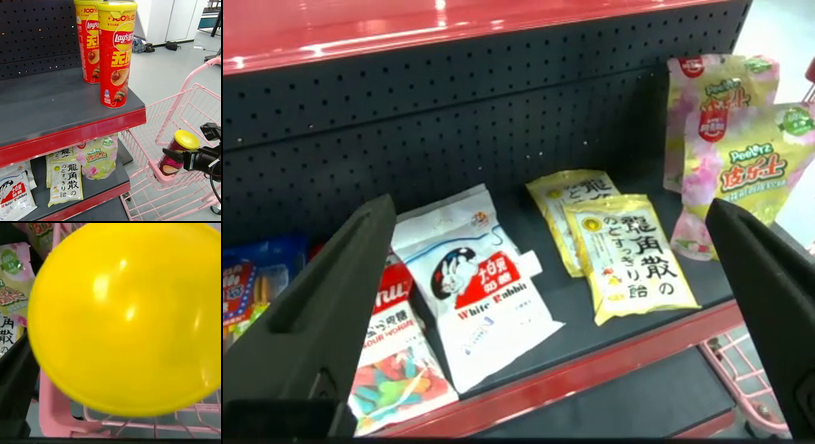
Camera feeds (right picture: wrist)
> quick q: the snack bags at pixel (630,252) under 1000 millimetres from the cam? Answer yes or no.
Yes
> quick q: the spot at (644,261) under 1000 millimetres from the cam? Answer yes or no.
Yes
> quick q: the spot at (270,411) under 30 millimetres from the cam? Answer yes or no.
No
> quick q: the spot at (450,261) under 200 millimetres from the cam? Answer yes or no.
No
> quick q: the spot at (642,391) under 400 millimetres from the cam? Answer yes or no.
No
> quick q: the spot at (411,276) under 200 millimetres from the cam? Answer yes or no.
No
